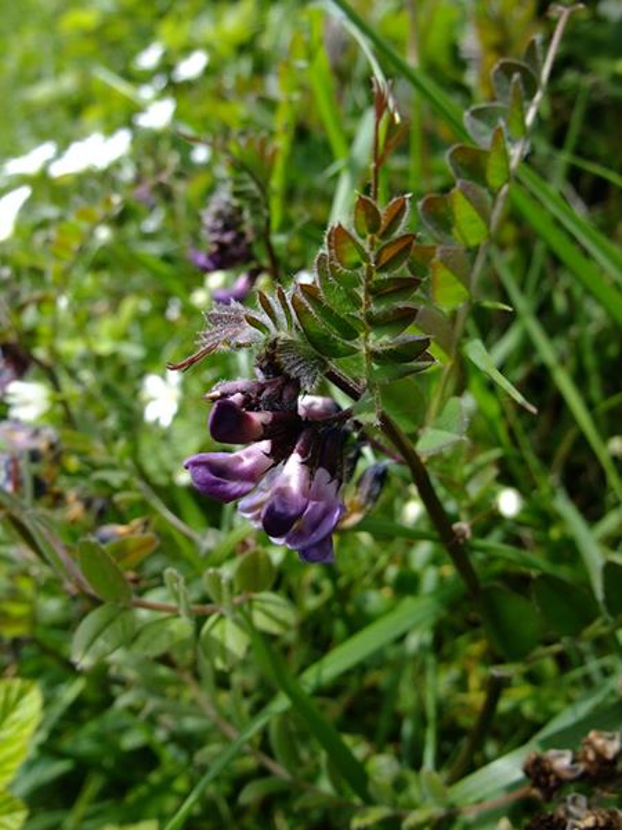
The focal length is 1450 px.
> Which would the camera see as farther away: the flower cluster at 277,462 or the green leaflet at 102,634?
the green leaflet
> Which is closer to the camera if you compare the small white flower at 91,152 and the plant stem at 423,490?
the plant stem
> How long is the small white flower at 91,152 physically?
about 2.3 cm
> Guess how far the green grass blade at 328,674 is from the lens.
about 26.9 cm
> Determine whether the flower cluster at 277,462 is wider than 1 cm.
yep
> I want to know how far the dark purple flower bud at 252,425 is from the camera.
about 20.1 cm
